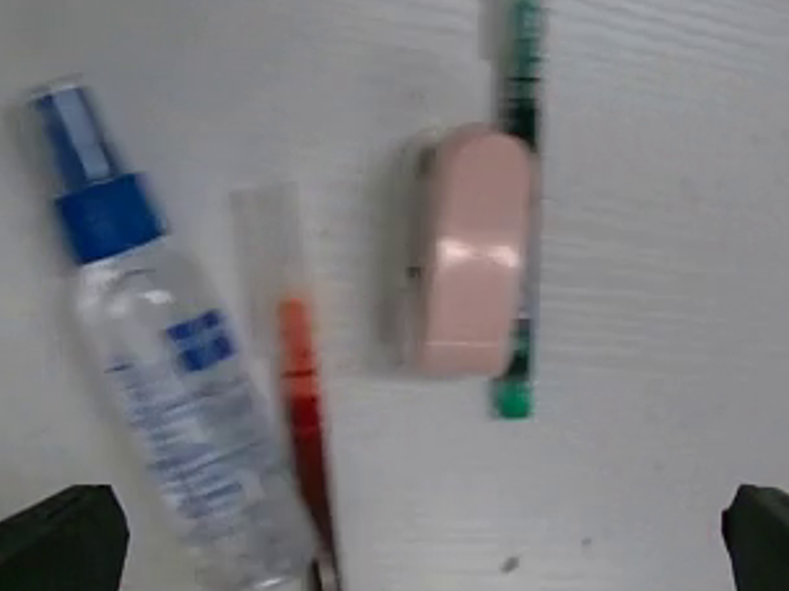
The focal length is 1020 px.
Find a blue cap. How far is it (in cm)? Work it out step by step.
Location: (107, 213)
Edges: (42, 88), (123, 250)
Size in pixels = √((123 − 42)² + (250 − 88)²) = 181 px
True size ≈ 4.0 cm
Distance from the camera = focal length × true size / size in pixels = 1020 × 4.0 / 181 = 22.5 cm
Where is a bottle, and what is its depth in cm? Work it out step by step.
Location: (159, 335)
Edges: (40, 92), (280, 583)
Size in pixels = √((280 − 40)² + (583 − 92)²) = 547 px
True size ≈ 13.2 cm
Distance from the camera = focal length × true size / size in pixels = 1020 × 13.2 / 547 = 24.6 cm
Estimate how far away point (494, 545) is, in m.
0.300
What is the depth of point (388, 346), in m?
0.278
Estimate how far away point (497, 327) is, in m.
0.251
